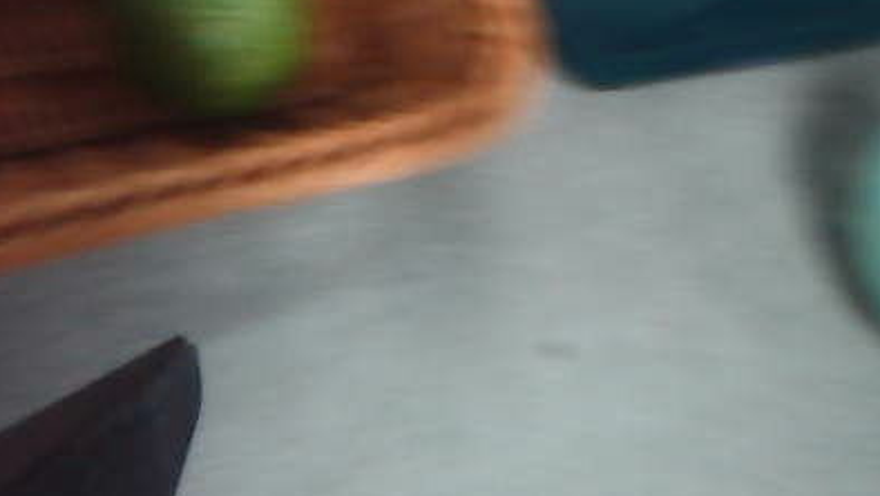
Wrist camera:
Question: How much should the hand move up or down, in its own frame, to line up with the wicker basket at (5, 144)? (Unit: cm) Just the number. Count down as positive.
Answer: 3.2

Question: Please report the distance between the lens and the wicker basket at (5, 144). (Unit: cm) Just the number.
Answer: 27.5

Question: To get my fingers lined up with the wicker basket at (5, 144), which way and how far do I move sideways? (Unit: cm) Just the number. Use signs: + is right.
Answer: -15.5

